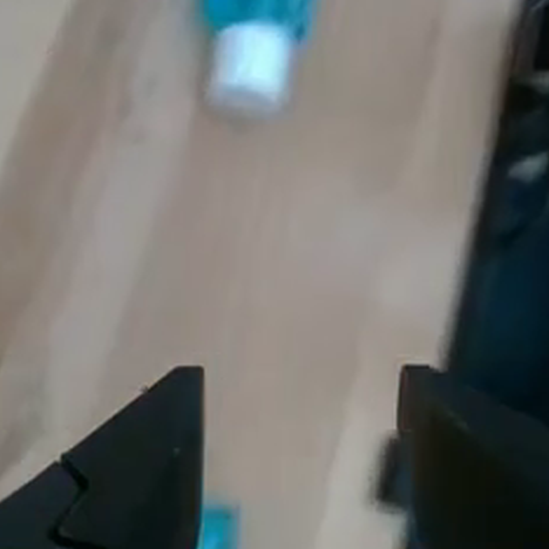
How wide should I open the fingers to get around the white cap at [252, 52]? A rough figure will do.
2 cm.
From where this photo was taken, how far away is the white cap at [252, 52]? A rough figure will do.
22 cm.
